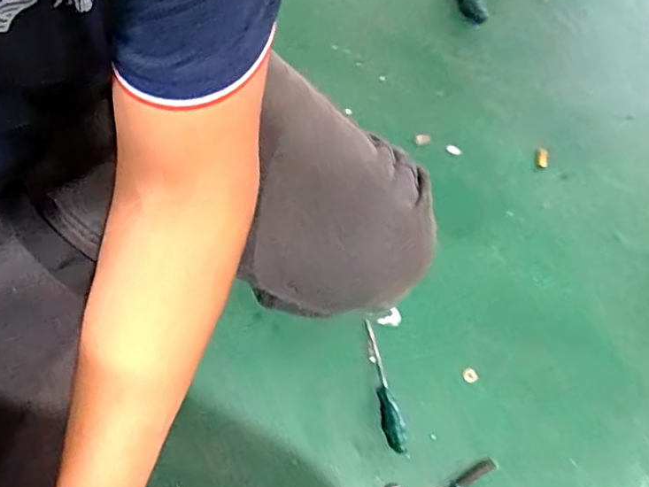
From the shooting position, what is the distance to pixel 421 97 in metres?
1.003

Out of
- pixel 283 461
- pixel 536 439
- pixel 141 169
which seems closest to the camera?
pixel 141 169

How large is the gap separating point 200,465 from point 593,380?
0.586m

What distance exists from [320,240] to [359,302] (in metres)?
0.053

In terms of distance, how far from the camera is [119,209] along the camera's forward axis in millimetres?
363

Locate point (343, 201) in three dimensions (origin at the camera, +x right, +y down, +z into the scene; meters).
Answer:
(0.010, -0.027, 0.376)

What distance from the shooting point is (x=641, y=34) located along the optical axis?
3.848 feet

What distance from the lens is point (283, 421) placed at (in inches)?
31.90

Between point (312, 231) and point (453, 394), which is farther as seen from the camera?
point (453, 394)

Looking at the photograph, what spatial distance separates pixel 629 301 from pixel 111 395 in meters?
0.846

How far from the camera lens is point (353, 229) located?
1.234 ft

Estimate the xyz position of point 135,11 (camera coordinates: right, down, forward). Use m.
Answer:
(-0.088, -0.107, 0.255)

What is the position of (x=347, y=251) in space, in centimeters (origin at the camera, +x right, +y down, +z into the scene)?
(1.3, 0.6, 37.7)

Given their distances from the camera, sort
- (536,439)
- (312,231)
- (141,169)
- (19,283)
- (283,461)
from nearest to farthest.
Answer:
(141,169) < (312,231) < (19,283) < (283,461) < (536,439)

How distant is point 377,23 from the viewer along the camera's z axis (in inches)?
40.12

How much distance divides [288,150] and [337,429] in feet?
1.794

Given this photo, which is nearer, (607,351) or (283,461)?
(283,461)

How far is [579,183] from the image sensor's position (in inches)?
39.07

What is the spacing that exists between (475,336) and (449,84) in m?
0.427

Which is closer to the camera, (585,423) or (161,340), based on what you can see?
(161,340)

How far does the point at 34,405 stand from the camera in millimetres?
462

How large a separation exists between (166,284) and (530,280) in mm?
738

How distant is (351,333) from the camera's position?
863 mm
